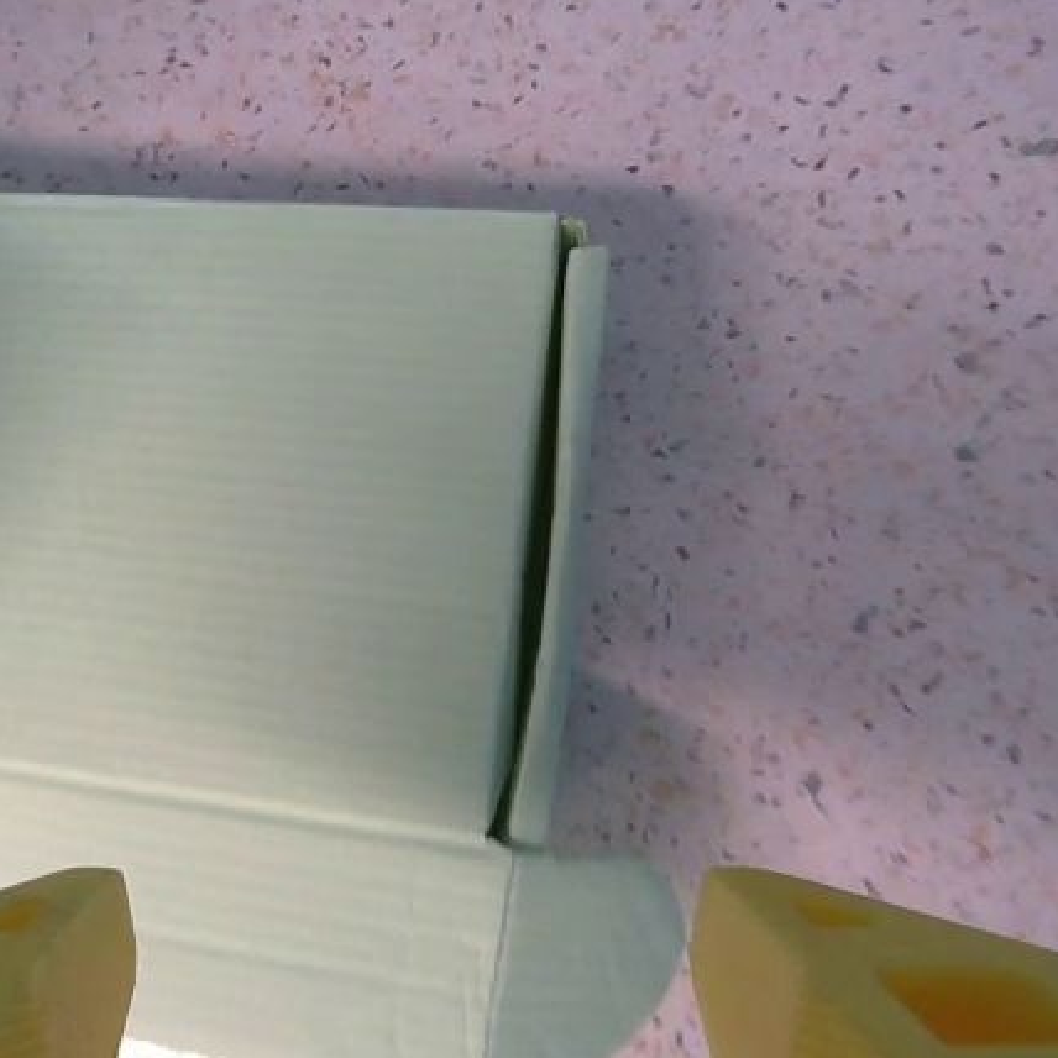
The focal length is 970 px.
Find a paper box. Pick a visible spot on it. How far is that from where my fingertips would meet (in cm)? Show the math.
Where the fingertips would meet: pixel (411, 915), depth ≈ 9.3 cm
Paper box: pixel (171, 507), depth ≈ 16.2 cm
Ahead = object depth - fingertip depth = 16.2 - 9.3 = 6.9 cm
Right of the fingertips ≈ -3.9 cm
Down from the fingertips ≈ -4.3 cm
Distance = √(ahead² + right² + down²) = √(6.9² + (-3.9)² + (-4.3)²) = 9.0 cm
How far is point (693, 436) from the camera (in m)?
0.189
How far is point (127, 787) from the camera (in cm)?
15.7
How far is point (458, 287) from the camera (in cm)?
15.9
